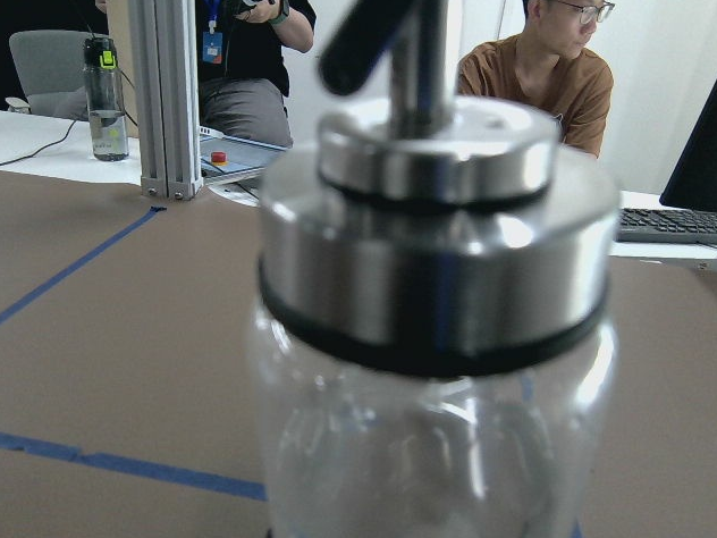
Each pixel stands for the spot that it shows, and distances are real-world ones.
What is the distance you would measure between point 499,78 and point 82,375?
4.623ft

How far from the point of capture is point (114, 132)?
108.0 cm

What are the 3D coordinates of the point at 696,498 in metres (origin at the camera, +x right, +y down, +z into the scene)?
(0.192, 0.131, 0.298)

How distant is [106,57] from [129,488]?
38.72 inches

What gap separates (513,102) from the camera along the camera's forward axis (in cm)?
149.7

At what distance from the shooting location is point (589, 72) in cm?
139.6

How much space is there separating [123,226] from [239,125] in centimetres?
94.5

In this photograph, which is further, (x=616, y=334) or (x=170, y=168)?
(x=170, y=168)

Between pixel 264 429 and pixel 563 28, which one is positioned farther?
pixel 563 28

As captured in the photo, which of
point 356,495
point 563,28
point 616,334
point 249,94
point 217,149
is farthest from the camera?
point 249,94

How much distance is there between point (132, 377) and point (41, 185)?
1.346ft

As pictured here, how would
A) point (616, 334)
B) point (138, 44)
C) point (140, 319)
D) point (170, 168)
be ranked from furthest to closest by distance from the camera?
point (170, 168) > point (138, 44) > point (616, 334) > point (140, 319)

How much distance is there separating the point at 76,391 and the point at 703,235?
103.6 centimetres

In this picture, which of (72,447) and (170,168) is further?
(170,168)

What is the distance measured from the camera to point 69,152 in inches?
43.90

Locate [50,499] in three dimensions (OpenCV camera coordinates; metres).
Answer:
(-0.151, 0.113, 0.258)

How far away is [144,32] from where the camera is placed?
21.48 inches

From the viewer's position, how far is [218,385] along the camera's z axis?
1.132 ft

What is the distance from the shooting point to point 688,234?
95.4 cm

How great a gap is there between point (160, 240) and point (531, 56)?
1.231 metres

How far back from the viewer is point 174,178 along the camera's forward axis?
0.614 meters

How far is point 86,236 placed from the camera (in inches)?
20.56

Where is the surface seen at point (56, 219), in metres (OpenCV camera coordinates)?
(-0.317, -0.052, 0.551)
